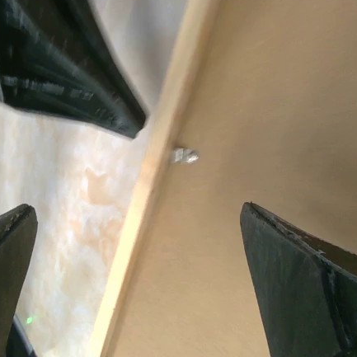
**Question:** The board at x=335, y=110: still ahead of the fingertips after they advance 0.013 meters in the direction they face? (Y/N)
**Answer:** Y

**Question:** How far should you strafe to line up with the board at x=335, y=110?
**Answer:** right 0.082 meters

